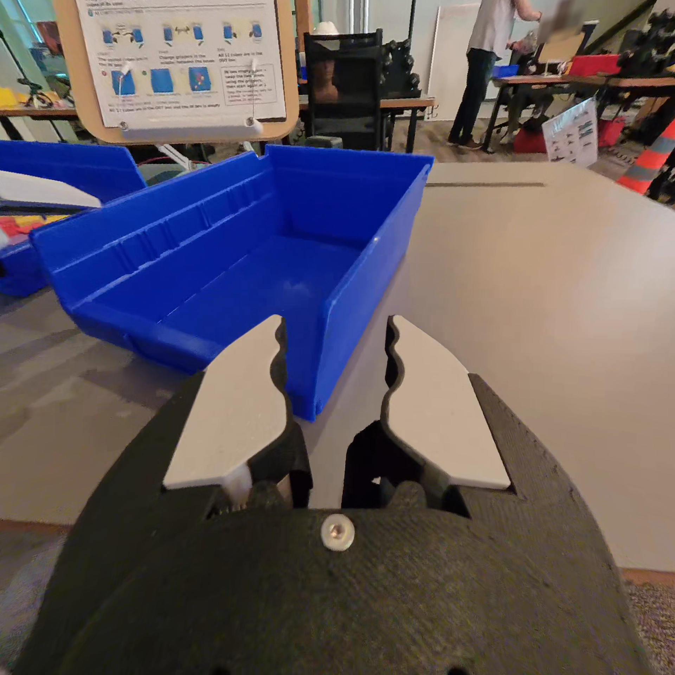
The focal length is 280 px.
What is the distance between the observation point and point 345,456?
0.177 metres

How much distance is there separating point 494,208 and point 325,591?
55.3 cm

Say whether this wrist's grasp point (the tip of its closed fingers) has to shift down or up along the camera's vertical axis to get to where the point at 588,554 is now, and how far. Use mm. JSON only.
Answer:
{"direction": "down", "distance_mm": 47}

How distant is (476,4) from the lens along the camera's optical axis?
4.559 metres

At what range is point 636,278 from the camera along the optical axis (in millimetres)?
308

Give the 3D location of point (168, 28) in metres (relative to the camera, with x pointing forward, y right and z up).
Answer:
(0.423, -0.252, 0.462)

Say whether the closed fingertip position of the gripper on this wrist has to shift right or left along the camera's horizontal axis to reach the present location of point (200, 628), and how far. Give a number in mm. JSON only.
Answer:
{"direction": "left", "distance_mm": 19}

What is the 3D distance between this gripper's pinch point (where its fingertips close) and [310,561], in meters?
0.108

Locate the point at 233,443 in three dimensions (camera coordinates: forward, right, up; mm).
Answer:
(70, -26, -26)

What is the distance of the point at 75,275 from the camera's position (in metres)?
0.201

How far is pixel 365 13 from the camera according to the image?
4667 millimetres

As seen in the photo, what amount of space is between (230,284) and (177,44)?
0.420 meters

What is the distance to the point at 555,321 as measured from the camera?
0.262 meters

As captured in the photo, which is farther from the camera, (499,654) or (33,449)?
(33,449)

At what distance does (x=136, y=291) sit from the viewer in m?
0.244

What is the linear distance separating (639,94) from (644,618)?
3.104m

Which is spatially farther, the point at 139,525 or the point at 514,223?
the point at 514,223

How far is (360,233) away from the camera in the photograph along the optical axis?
0.377 m

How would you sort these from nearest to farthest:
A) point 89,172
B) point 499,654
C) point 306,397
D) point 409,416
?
1. point 499,654
2. point 409,416
3. point 306,397
4. point 89,172

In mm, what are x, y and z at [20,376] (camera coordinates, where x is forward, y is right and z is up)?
(227, -254, -31)

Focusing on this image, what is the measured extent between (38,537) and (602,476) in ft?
1.031

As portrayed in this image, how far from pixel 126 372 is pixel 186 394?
192 mm

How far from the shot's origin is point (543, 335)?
0.249 m

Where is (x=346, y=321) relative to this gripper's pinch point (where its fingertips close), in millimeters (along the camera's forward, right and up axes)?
(21, 5, 1)

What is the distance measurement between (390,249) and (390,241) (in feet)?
0.040

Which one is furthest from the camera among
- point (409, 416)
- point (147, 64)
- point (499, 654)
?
point (147, 64)

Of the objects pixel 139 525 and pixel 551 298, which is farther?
pixel 551 298
